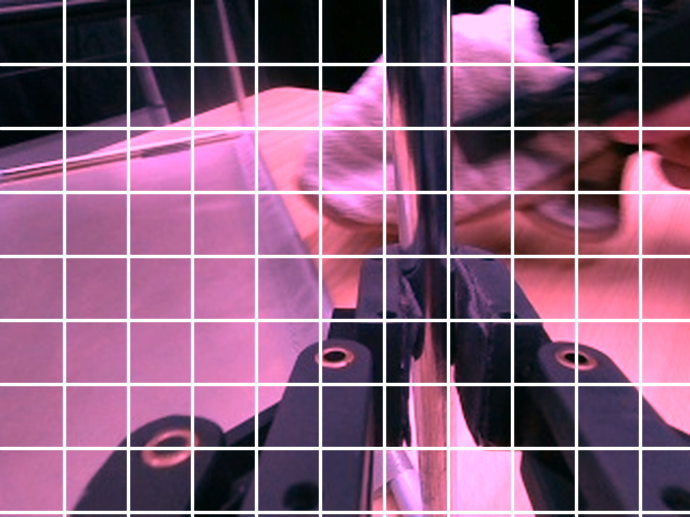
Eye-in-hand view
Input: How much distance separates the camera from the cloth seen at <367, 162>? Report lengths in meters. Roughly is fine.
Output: 0.27
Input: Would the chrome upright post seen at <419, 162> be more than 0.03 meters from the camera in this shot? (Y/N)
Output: Y.
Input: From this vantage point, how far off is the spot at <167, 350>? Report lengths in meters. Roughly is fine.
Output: 0.25
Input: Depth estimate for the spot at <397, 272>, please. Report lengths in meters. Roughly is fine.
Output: 0.10
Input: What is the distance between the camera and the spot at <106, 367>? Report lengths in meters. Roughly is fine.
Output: 0.24
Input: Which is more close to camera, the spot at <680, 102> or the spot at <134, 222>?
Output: spot at <680, 102>
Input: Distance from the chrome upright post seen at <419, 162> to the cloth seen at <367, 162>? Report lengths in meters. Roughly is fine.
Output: 0.19
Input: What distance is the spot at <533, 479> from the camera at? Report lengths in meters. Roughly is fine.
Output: 0.07
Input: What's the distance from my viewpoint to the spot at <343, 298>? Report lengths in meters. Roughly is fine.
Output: 0.27
